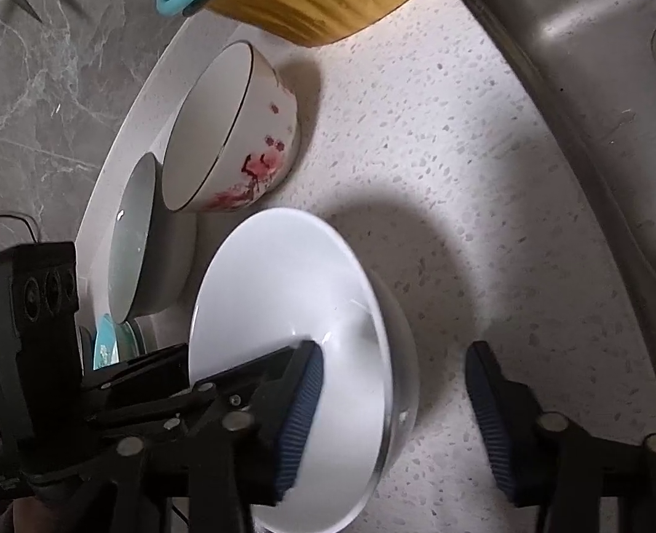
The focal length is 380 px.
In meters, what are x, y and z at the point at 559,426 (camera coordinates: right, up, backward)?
(0.048, -0.036, -0.065)

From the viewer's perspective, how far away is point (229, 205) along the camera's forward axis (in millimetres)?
228

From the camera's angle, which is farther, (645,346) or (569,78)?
(569,78)

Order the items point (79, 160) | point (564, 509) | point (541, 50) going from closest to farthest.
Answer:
point (564, 509), point (541, 50), point (79, 160)

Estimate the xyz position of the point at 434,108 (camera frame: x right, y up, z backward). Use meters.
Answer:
(0.052, 0.079, -0.172)

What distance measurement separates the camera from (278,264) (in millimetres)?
170

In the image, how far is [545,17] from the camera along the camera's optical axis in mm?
322

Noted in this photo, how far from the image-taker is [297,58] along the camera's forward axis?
0.276 metres

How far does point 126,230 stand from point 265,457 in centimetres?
37.5

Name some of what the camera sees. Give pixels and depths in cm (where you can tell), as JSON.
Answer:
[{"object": "grey bowl", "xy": [138, 233]}, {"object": "teal plate", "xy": [106, 344]}, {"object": "white bowl", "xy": [291, 319], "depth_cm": 18.2}]

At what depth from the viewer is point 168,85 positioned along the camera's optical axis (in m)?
0.460

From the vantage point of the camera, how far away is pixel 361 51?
22.1 centimetres

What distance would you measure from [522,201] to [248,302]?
0.131m

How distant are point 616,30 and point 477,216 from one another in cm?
38.5

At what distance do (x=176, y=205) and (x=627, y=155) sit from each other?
403 millimetres

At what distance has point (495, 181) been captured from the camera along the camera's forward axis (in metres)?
0.145

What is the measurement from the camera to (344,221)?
8.05 inches

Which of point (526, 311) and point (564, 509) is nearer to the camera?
point (564, 509)
